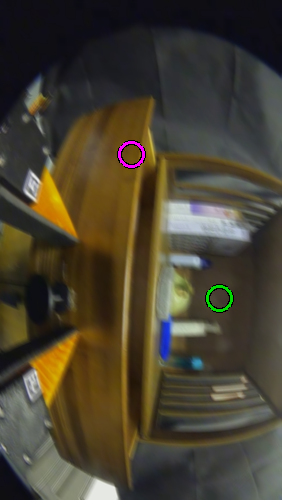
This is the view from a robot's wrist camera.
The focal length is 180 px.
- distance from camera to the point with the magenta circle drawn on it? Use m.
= 0.163
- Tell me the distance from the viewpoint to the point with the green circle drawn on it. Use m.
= 0.547
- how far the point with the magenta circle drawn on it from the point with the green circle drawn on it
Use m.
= 0.560
